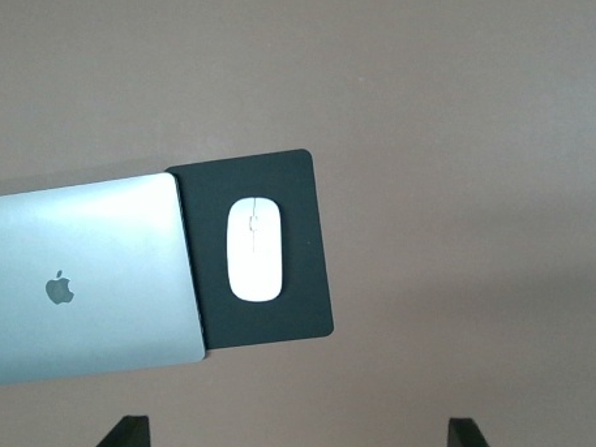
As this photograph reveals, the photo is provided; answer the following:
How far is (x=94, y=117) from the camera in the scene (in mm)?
566

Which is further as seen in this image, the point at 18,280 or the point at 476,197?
the point at 18,280

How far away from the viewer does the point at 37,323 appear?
1.896ft

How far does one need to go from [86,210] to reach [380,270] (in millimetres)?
325

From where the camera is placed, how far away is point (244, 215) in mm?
545

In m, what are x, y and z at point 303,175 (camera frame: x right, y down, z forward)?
(0.006, -0.051, 0.550)

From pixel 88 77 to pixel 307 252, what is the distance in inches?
11.81

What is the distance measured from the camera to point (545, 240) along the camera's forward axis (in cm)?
53.3

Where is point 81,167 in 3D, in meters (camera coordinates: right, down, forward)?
(-0.236, -0.061, 0.571)

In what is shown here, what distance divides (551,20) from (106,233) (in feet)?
1.71

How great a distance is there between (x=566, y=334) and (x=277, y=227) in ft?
1.12

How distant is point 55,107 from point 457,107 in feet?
1.42

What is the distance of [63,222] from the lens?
564 millimetres

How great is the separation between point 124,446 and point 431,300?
461 mm

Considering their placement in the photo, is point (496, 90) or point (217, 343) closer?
point (496, 90)

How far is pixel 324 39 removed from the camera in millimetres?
539

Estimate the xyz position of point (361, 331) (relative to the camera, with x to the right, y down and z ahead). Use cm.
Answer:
(7.2, 12.1, 55.8)

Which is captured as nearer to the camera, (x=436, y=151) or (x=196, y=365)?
(x=436, y=151)

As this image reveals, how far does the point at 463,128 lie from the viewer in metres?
0.53

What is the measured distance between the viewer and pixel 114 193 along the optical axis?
556 mm

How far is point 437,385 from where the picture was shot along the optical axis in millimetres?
555
